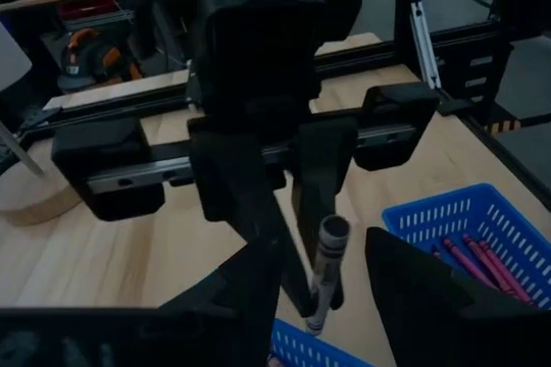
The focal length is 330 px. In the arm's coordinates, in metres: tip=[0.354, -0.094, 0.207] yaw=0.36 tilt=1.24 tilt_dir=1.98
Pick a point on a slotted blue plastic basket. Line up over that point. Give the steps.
Slotted blue plastic basket: at (470, 210)
Where the gripper would land: (329, 243)
Offset right in the image ~ 0.140 m
Offset up in the image ~ 0.167 m
Image right, in the arm's axes = (cos(yaw), sin(yaw)) = (cos(0.36), sin(0.36)) = (0.936, 0.352)
Image up, in the arm's axes = (-sin(yaw), cos(yaw)) = (-0.352, 0.936)
Move = offset right * image right + offset up * image up = 0.140 * (0.936, 0.352) + 0.167 * (-0.352, 0.936) = (0.072, 0.206) m
Target = tip + move = (0.354, -0.094) + (0.072, 0.206) = (0.426, 0.112) m
Length of the move = sqrt(0.072**2 + 0.206**2) = 0.218 m
Lined up already (within 0.02 m)? 0.218 >= 0.02, so no
